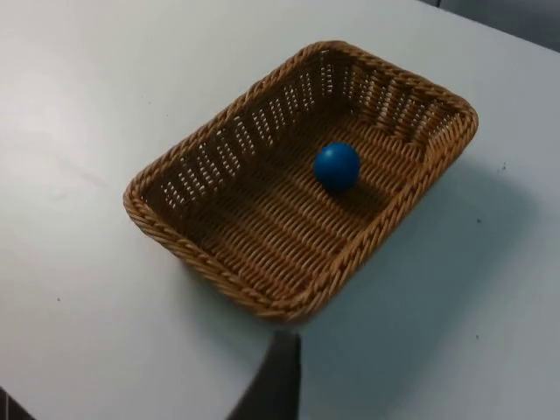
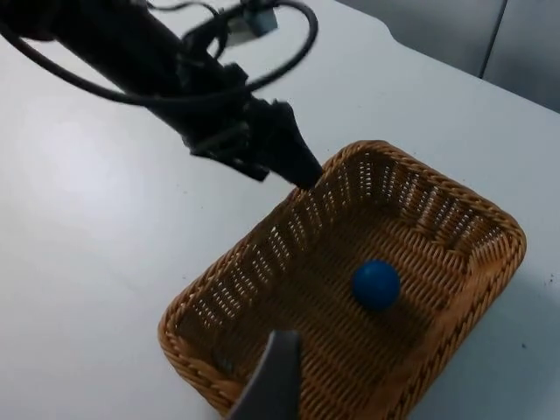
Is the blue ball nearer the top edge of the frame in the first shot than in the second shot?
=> yes
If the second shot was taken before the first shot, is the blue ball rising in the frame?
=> yes
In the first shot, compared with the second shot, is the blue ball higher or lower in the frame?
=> higher
